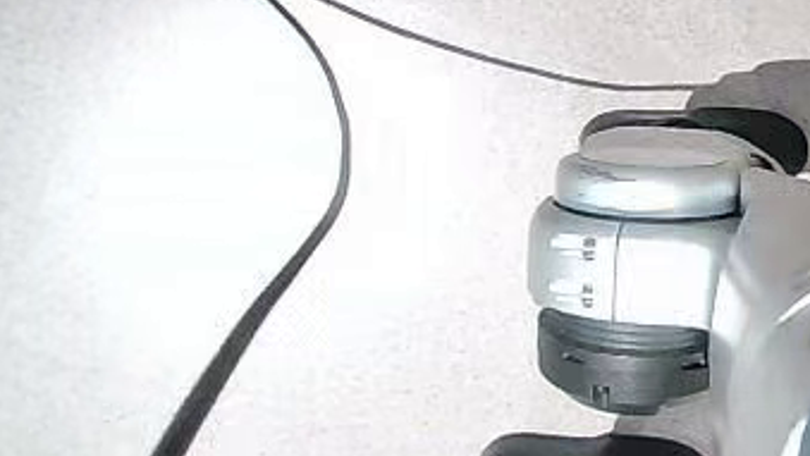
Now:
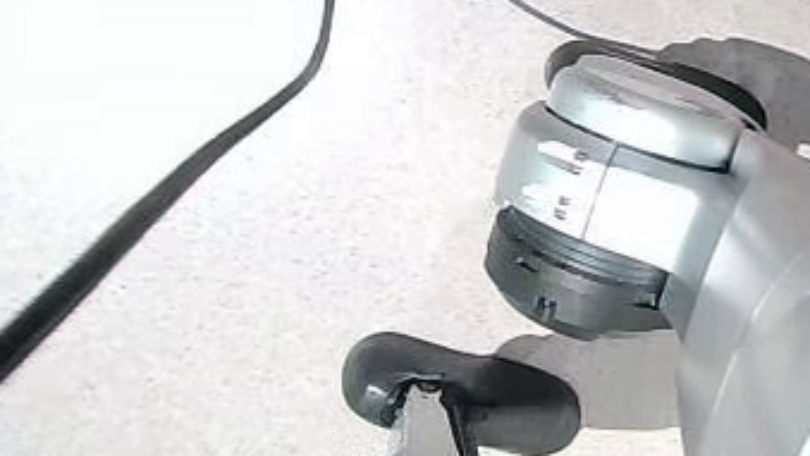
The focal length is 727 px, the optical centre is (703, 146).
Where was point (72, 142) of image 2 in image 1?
[186, 335]
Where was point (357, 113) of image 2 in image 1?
[423, 240]
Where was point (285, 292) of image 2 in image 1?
[404, 422]
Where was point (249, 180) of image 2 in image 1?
[346, 327]
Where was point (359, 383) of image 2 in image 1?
out of view
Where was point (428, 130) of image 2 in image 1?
[492, 237]
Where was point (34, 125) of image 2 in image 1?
[151, 330]
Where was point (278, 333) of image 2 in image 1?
out of view
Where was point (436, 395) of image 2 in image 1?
out of view
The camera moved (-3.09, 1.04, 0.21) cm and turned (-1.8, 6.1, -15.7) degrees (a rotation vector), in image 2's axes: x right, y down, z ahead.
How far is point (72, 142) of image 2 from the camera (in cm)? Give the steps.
In image 1: (186, 335)
Lens distortion: too large to triangulate
Estimated depth ~ 51.5 cm
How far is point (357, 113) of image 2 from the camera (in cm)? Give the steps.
In image 1: (423, 240)
Lens distortion: small
Corrected for the turn = (423, 240) rotated by (1.8, -6.1, 15.7) degrees = (319, 127)
Disparity in x = 319 - 357 = -38 px
Pixels from centre = 319 - 703 = -384 px
Depth = (focal length * move right - pixels from centre * move ahead) / disparity = (727 * (-3.09) - (-384) * 0.21) / (-38) = (-2246.43 - (-80.64)) / (-38) = -2165.79 / (-38) = 57.0 cm
